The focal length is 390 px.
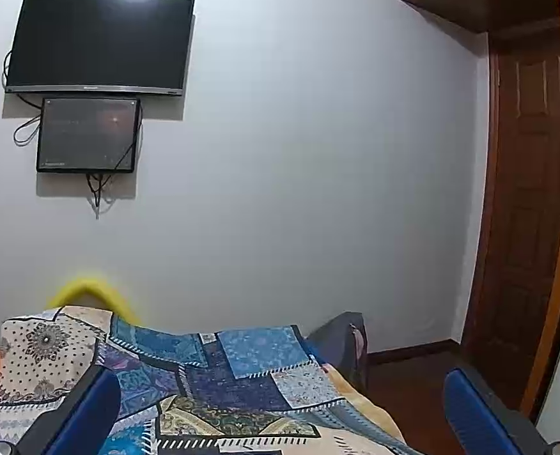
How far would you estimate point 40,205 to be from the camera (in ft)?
4.503

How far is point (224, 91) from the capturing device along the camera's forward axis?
1.599 m

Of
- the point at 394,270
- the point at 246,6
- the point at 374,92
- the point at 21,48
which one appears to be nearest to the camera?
the point at 21,48

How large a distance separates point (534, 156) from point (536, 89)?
390 millimetres

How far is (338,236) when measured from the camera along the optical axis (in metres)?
1.886

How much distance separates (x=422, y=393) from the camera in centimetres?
181.2

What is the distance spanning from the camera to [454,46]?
2.038 meters

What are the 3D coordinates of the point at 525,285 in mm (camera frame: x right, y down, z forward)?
(1326, 289, 1811)

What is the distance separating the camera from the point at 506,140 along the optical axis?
6.452 feet

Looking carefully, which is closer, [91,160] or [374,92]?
[91,160]

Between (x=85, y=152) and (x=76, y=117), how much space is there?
0.145 meters

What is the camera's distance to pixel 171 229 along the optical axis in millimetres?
1588

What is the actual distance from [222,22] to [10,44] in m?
0.928

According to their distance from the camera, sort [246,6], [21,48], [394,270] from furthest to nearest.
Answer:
[394,270]
[246,6]
[21,48]

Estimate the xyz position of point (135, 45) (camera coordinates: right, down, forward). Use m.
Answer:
(-0.566, -0.729, 1.367)

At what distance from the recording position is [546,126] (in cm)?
169.5

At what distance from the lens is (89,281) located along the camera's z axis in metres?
1.474

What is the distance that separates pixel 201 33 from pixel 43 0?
0.710m

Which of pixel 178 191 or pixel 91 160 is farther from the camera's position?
pixel 178 191

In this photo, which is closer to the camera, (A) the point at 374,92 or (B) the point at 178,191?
(B) the point at 178,191

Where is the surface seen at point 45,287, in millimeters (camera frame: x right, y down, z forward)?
(-975, 230, 1407)

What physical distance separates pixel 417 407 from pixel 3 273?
1987 mm

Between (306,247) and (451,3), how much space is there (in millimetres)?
1574
